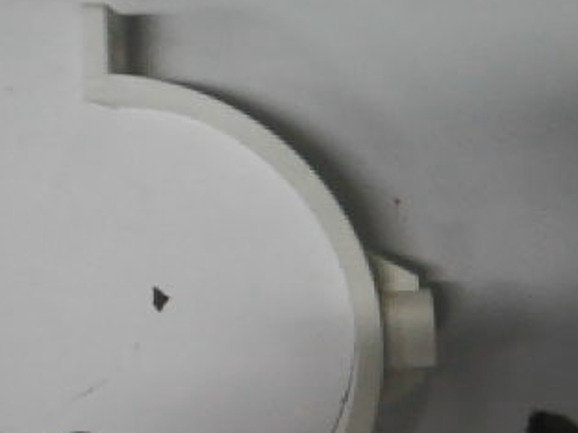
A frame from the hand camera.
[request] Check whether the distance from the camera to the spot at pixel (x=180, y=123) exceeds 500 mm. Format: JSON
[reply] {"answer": false}
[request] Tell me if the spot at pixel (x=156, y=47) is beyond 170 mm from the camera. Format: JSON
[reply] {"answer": true}
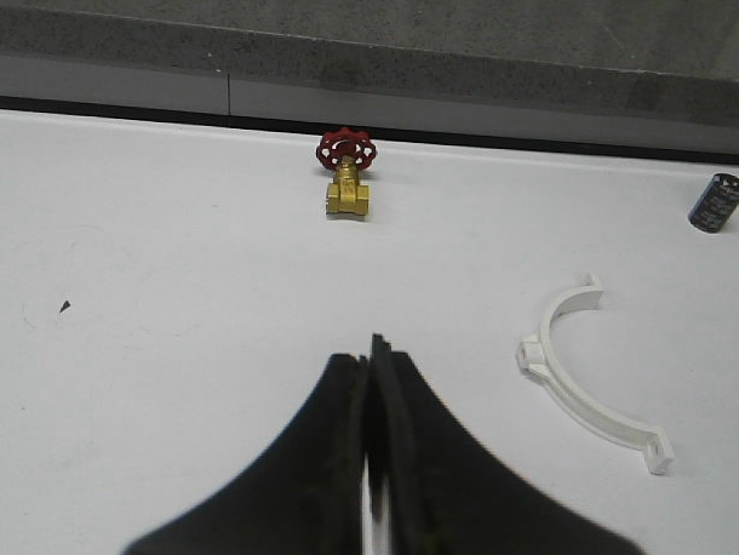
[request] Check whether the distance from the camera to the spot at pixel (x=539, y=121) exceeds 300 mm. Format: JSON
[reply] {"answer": true}
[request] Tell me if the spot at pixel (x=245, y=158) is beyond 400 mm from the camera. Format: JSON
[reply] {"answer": true}
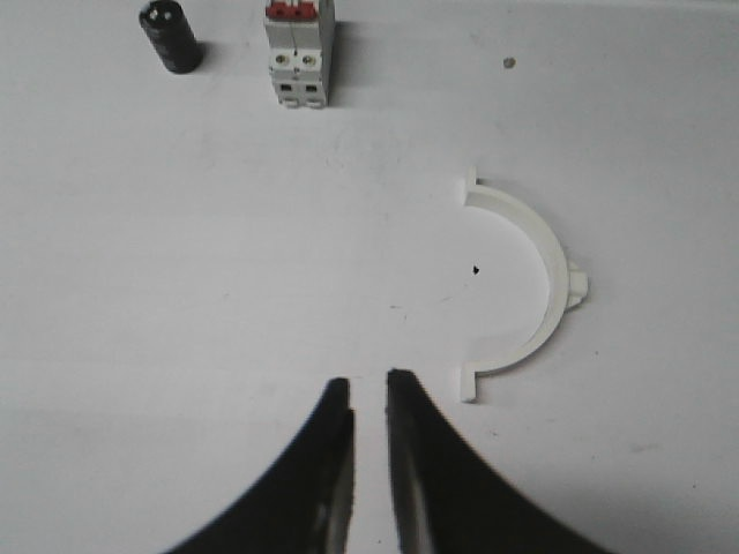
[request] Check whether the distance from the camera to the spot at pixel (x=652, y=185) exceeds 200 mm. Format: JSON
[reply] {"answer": true}
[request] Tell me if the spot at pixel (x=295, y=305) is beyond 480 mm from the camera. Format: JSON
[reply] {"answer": false}
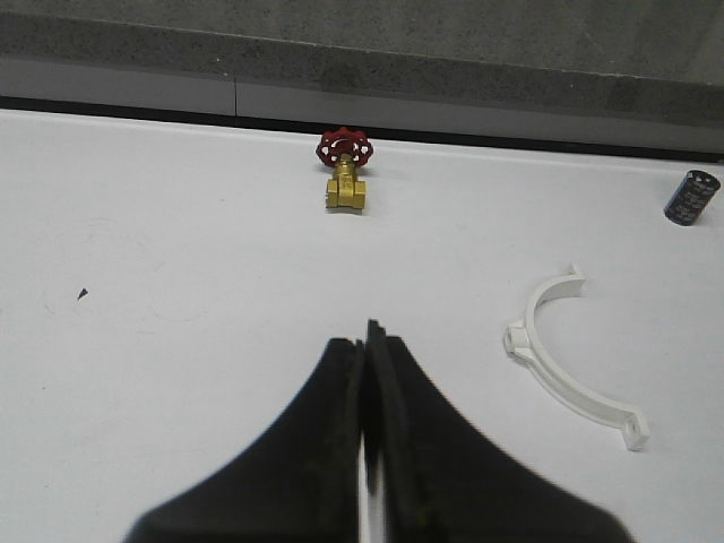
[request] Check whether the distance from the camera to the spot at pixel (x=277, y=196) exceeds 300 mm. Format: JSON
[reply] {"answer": true}
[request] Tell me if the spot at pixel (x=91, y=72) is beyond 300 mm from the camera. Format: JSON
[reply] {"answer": true}
